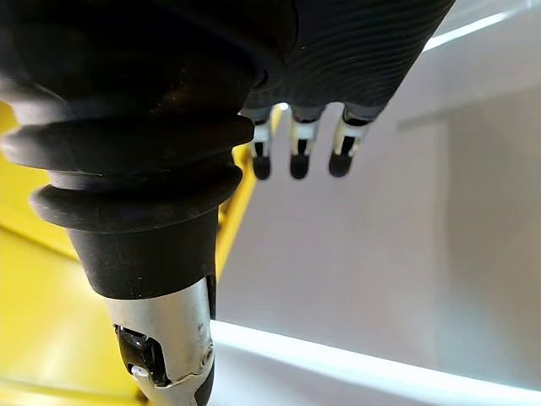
The surface at [192, 285] appears at a camera distance of 3 inches.
The depth at the surface at [483, 386] is 19 inches.
Relative to the camera, the surface at [288, 80] sits at a depth of 3 inches.
The distance between the camera and the surface at [203, 320] comes out to 3 inches.
The depth of the surface at [193, 216] is 2 inches.
The surface at [135, 322] sits 3 inches from the camera.
The distance from the camera to the surface at [354, 127] is 5 inches.
